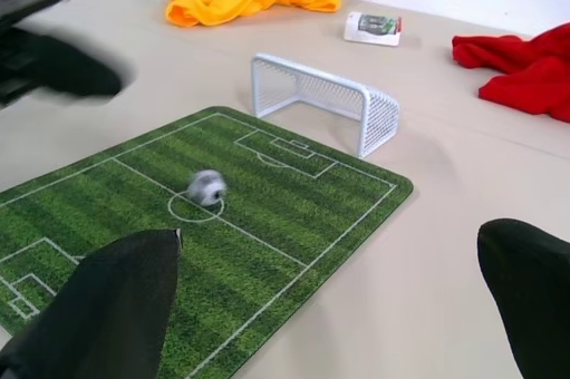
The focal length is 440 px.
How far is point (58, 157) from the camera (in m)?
0.32
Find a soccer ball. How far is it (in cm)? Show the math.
Pixel: (208, 187)
Endpoints: (199, 204), (216, 170)
Apparent size = √((216 − 199)² + (204 − 170)²) = 38 px
Real size ≈ 2.5 cm
Distance = focal length × real size ÷ apparent size = 440 × 2.5 ÷ 38 = 28.9 cm
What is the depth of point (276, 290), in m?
0.23
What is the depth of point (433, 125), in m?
0.40
